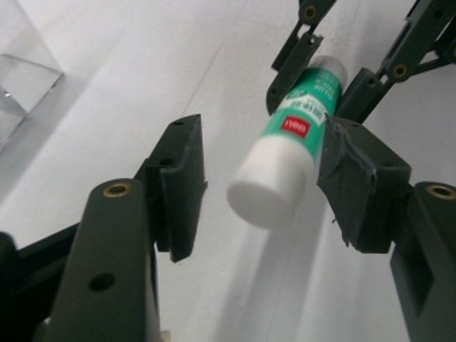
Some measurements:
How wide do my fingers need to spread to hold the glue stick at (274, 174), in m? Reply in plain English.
The span of the glue stick at (274, 174) from edge to edge is 0.022 meters.

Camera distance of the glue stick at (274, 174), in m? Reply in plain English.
Looking through the camera, the glue stick at (274, 174) is about 0.104 meters away.

